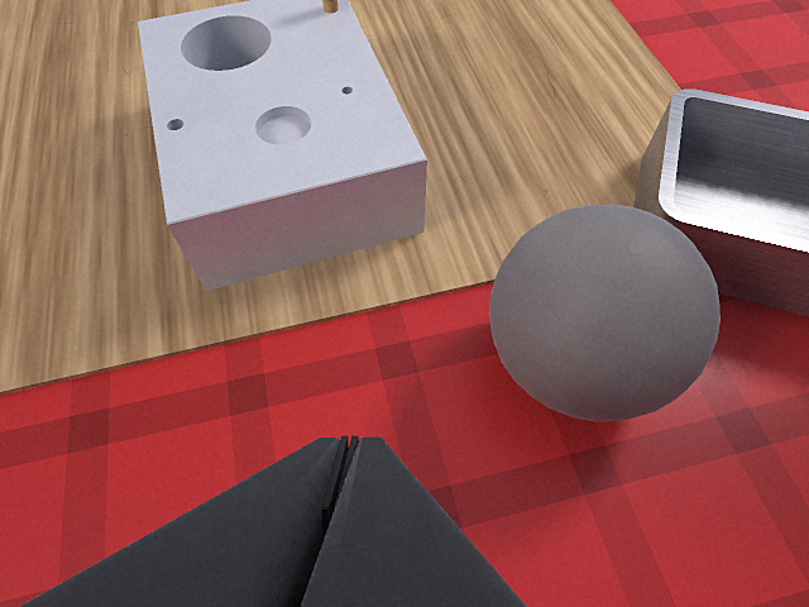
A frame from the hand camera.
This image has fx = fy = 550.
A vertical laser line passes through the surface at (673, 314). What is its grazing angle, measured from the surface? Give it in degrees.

53 degrees.

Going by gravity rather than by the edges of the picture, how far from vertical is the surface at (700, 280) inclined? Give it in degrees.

54 degrees.

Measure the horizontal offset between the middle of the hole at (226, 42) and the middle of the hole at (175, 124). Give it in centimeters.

5.0 cm.

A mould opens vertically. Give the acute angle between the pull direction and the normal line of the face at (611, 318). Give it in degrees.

37 degrees.

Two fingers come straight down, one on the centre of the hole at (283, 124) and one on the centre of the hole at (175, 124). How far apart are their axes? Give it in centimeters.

4.0 cm.

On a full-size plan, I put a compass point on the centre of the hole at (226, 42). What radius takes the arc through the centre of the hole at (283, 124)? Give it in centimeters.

5.8 cm.

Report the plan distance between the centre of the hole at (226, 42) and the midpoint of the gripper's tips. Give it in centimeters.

19.3 cm.

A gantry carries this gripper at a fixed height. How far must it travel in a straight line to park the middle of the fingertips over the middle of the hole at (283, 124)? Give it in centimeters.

13.7 cm.

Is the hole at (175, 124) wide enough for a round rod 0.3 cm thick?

Yes.

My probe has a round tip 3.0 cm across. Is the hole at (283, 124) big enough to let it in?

No.

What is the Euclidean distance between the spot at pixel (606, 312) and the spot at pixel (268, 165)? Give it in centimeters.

12.2 cm.

